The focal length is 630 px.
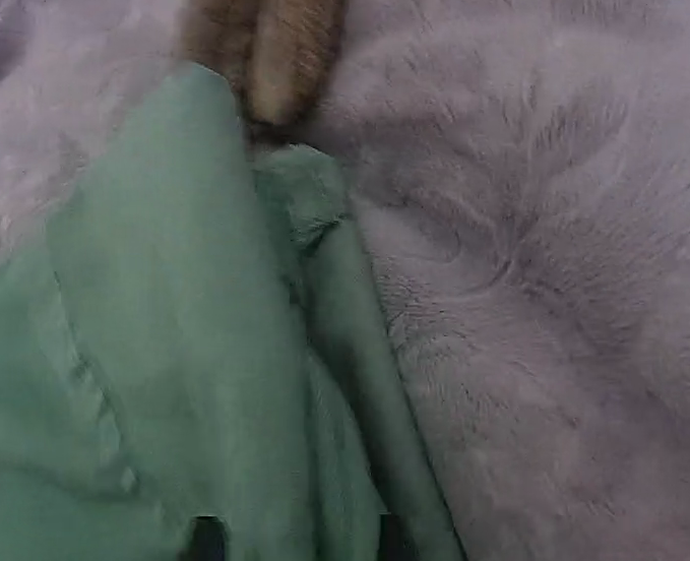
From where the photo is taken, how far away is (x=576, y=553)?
0.107 meters

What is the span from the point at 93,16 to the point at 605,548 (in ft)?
1.042

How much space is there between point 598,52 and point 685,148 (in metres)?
0.033

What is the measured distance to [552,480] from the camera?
0.373ft

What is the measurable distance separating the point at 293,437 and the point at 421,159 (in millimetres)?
78

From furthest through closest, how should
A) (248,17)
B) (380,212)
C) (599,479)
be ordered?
1. (248,17)
2. (380,212)
3. (599,479)

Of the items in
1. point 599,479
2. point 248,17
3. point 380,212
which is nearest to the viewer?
point 599,479

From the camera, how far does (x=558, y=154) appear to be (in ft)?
0.425

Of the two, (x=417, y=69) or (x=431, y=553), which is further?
(x=417, y=69)

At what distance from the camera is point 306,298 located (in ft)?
0.482

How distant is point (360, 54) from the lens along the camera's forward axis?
17.6cm

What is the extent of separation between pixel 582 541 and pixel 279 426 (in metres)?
0.064

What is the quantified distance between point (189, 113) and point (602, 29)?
0.102 meters

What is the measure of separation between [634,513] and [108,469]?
0.410 ft

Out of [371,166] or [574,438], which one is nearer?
[574,438]

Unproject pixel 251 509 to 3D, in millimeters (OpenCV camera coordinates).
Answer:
(-17, 42, 107)

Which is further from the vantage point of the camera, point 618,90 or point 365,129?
point 365,129

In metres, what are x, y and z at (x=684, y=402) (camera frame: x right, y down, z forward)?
(0.064, 0.021, 0.102)

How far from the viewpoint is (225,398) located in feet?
0.391

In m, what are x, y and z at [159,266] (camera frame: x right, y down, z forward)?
(-0.043, -0.004, 0.141)

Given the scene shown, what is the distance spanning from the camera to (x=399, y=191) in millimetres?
155

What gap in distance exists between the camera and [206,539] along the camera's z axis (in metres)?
0.098

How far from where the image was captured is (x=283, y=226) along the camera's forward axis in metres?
0.154
